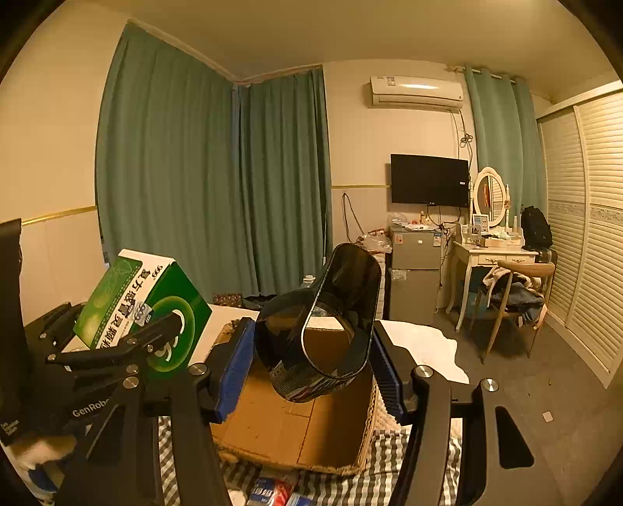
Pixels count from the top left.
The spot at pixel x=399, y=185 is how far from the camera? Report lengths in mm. 1833 mm or so.
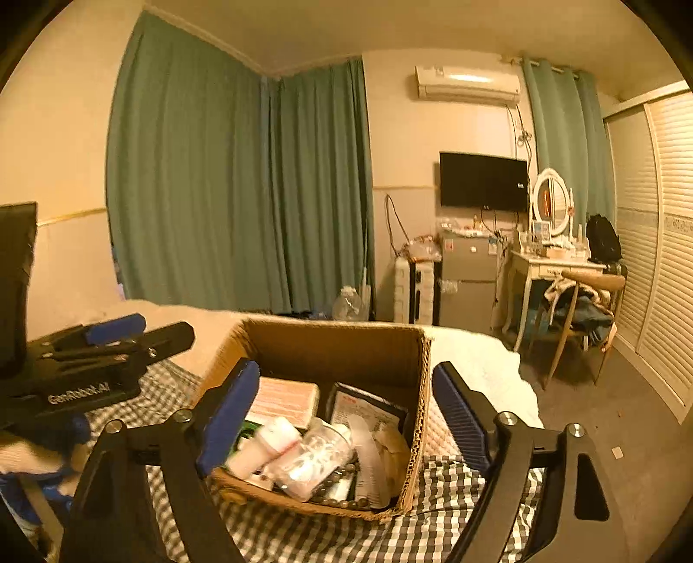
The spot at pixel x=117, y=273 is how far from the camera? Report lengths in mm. 867 mm or so.
